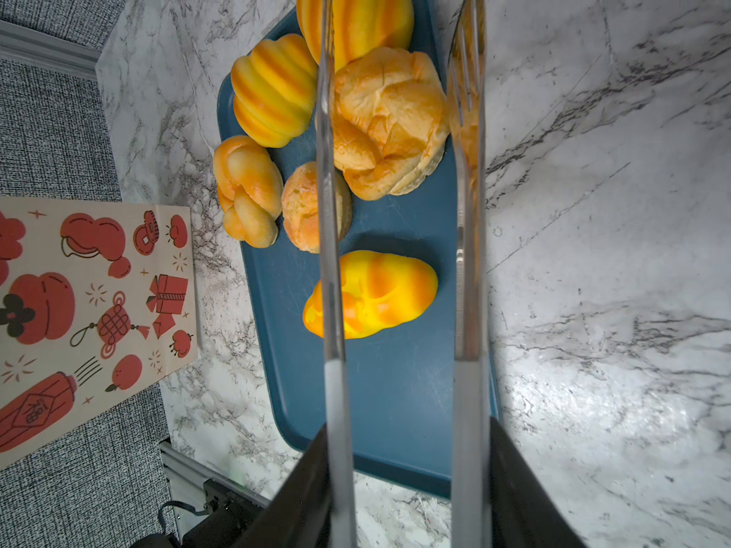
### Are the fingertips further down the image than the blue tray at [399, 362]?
Yes.

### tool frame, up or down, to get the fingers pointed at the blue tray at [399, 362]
Down.

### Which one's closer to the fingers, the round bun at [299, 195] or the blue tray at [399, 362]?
The blue tray.

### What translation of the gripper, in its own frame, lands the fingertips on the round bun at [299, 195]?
Left by 85 mm, up by 28 mm, forward by 169 mm.

